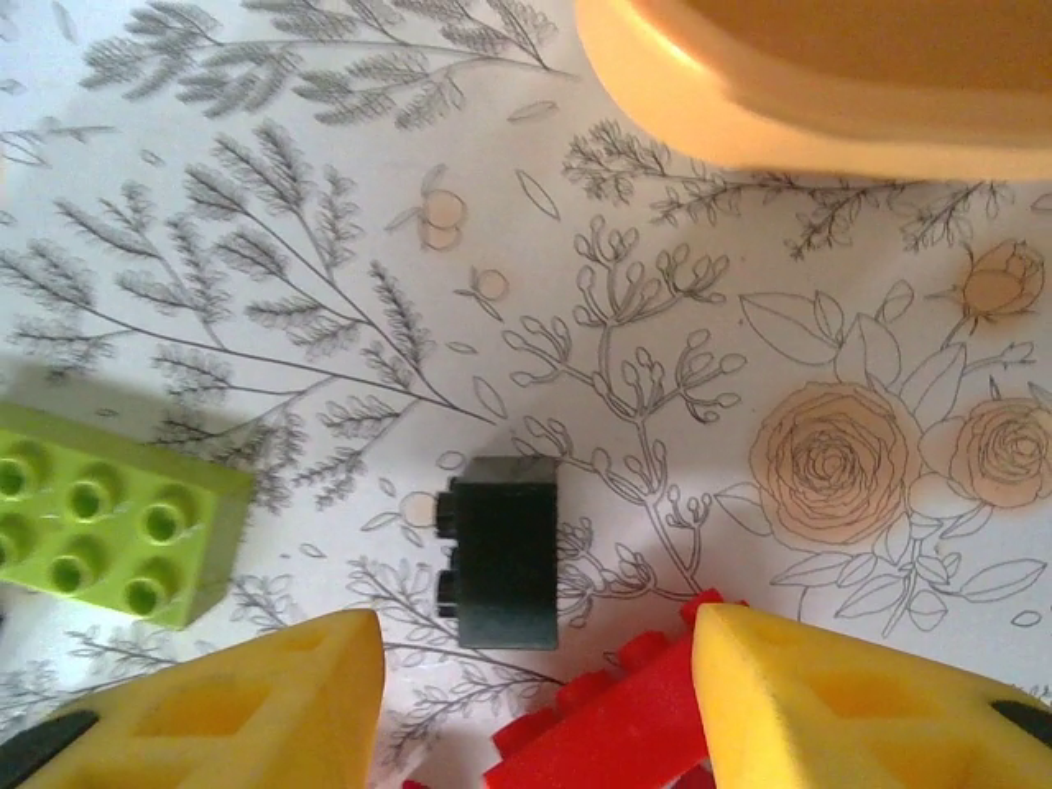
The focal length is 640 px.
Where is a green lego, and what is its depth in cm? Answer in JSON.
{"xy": [122, 525], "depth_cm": 13.2}
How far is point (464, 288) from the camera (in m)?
0.148
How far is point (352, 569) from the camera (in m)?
0.152
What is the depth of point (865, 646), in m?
0.074
